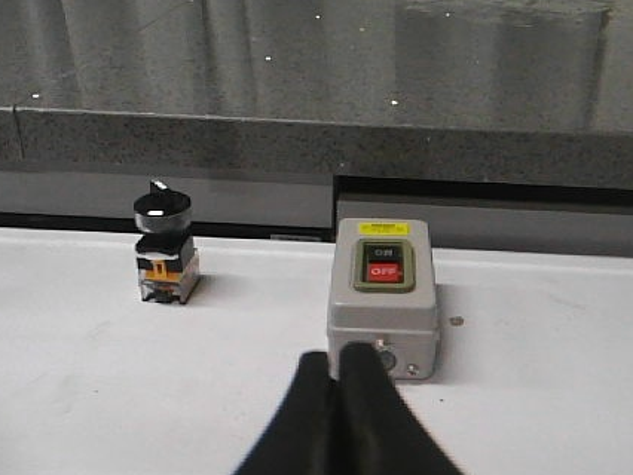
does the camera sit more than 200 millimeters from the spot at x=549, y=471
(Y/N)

Y

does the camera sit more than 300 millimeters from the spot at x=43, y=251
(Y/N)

Y

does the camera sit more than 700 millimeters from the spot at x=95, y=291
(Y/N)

N

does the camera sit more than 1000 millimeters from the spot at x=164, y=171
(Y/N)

N

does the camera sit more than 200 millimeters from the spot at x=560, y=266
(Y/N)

Y

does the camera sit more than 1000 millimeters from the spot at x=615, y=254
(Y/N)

N

